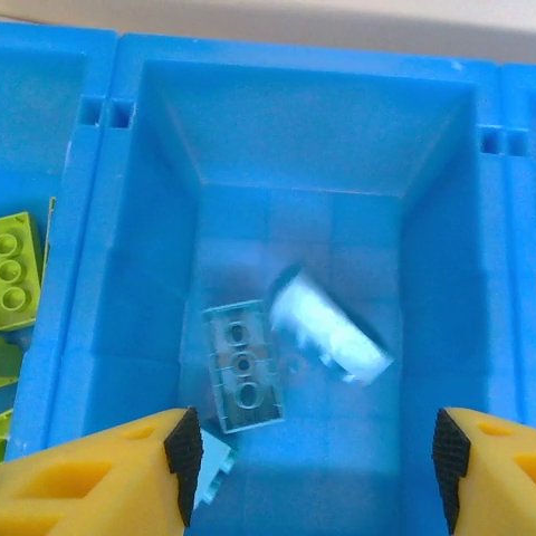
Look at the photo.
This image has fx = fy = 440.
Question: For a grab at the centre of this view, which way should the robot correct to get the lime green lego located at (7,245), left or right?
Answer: left

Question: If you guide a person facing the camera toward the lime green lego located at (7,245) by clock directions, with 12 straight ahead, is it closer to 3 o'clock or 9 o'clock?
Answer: 3 o'clock

